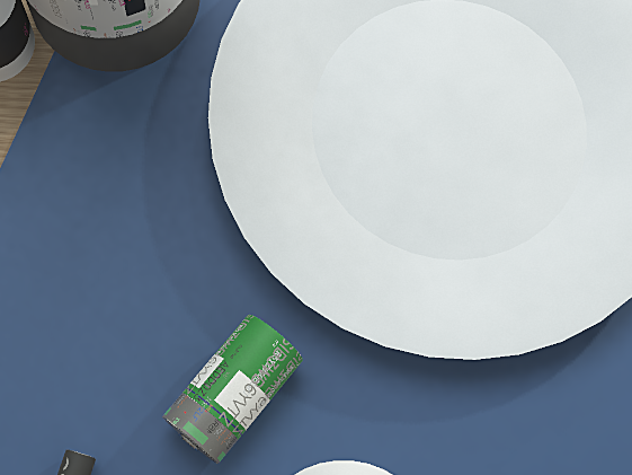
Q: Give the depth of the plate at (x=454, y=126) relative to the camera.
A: 57.6 centimetres
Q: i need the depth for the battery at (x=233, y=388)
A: 50.7 centimetres
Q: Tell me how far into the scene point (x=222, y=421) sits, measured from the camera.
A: 50.4 centimetres
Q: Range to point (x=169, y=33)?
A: 56.2 centimetres
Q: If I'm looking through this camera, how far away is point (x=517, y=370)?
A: 55.1 centimetres
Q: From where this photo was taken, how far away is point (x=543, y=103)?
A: 58.3 centimetres
